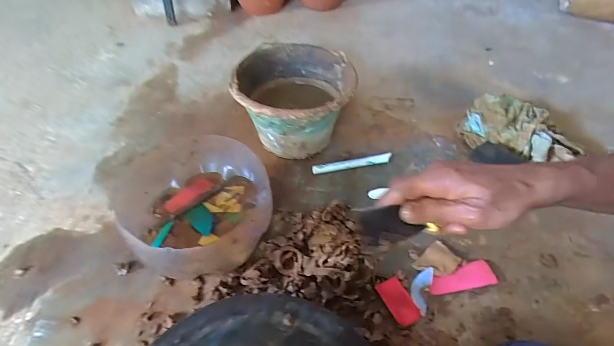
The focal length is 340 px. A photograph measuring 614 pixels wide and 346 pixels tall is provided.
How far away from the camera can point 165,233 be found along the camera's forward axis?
1.950ft

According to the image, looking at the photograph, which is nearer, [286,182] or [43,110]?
[286,182]

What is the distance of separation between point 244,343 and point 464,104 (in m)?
0.754

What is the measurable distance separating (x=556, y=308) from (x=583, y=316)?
3.5 cm

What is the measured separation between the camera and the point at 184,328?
43.1 centimetres

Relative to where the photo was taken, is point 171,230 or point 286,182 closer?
point 171,230

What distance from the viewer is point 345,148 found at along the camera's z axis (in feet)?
2.401

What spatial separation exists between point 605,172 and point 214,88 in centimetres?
84.2

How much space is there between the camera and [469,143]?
2.483 ft

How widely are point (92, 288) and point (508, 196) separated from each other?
610 millimetres

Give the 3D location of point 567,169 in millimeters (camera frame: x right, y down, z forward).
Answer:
(243, -3, 320)

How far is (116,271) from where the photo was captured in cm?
57.4

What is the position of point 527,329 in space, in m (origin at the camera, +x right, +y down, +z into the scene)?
(0.328, 0.231, 0.508)

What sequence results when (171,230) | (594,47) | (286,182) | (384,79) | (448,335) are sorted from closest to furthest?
(448,335) → (171,230) → (286,182) → (384,79) → (594,47)

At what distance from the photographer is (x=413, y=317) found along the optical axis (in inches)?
20.31

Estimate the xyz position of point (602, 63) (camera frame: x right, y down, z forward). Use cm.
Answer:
(82.0, -30.4, 94.9)

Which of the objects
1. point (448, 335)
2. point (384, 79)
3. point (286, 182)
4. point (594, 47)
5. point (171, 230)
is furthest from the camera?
point (594, 47)

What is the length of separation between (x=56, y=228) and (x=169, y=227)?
22.4 centimetres

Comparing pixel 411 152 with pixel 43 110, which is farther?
pixel 43 110

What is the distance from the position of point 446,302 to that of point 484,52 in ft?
2.680

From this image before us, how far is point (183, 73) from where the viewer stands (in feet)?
3.225

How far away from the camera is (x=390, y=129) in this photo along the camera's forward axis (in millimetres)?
795

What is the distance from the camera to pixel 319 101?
810mm
